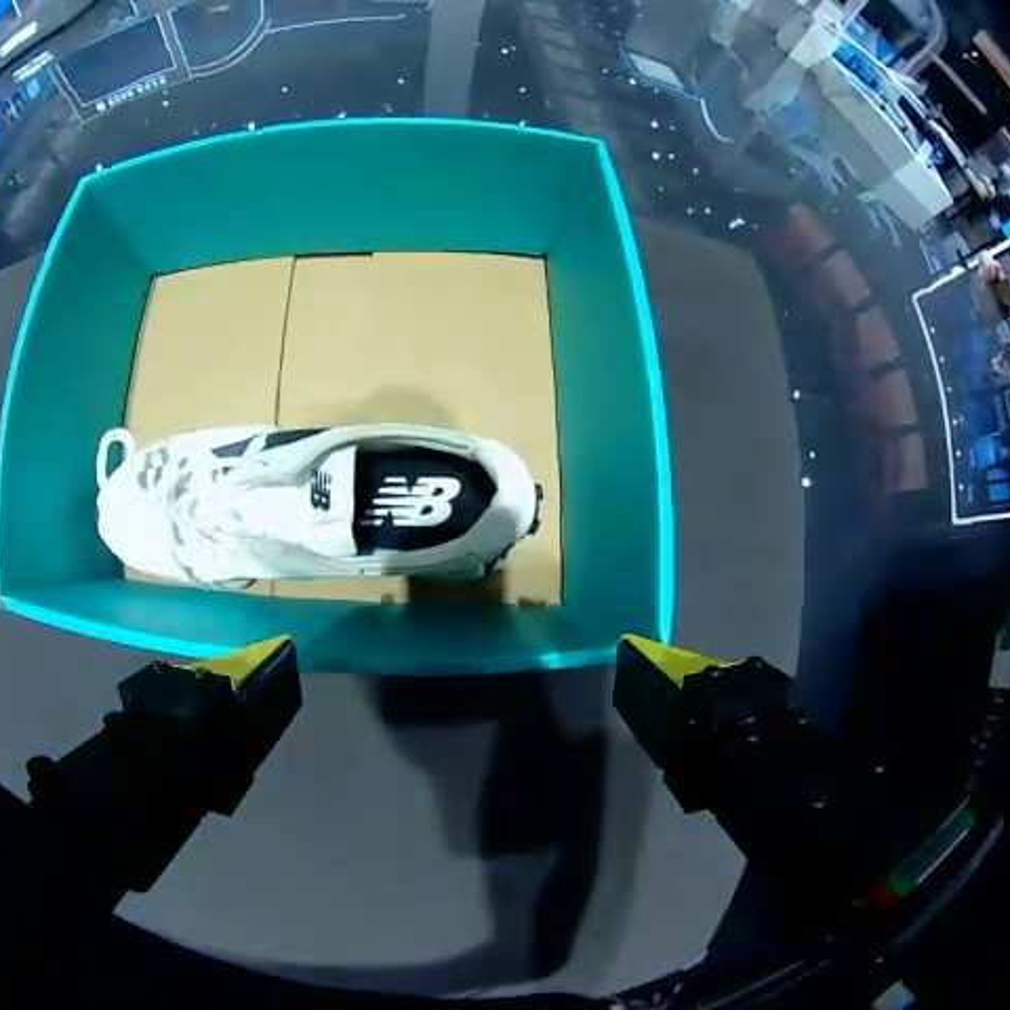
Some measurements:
**Question:** If I poke the left side of the black insole at column 417, row 495, as seen in the image, does it move closer to the shoe at column 217, row 506?
[A] no [B] yes
**Answer:** A

**Question:** If a pointer moved straight across the picture from right to left, would it pass the black insole at column 417, row 495 before the shoe at column 217, row 506?
[A] no [B] yes
**Answer:** B

